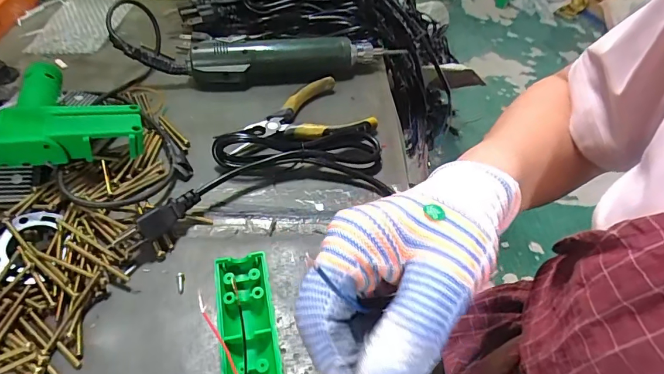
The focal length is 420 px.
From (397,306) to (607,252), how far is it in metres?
0.108

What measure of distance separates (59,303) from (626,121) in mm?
384

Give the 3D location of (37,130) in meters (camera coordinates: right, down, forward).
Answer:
(-0.234, -0.045, 0.316)

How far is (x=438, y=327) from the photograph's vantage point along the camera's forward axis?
0.538 ft

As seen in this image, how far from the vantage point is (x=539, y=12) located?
241.7 centimetres

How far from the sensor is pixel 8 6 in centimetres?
53.3

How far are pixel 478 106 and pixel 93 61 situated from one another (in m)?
1.627

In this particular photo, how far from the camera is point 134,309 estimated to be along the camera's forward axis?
0.931 feet

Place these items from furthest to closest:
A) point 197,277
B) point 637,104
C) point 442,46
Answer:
point 442,46 → point 197,277 → point 637,104

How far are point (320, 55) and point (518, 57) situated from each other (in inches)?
76.48

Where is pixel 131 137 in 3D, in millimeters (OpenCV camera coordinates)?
(-170, -42, 341)

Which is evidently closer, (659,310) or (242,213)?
(659,310)

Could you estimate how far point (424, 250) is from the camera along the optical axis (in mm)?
178

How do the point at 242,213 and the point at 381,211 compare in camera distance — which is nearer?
the point at 381,211

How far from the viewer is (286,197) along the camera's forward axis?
1.184 ft

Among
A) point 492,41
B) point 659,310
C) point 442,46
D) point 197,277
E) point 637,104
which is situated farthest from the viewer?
point 492,41

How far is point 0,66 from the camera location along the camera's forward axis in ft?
1.467

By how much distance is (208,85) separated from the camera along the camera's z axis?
460mm

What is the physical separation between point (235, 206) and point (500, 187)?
215 millimetres

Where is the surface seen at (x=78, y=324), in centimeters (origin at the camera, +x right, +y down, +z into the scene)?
(-16.6, 9.0, 26.6)

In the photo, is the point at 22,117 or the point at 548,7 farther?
the point at 548,7

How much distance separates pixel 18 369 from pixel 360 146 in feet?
1.004

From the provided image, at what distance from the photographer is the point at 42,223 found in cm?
31.0
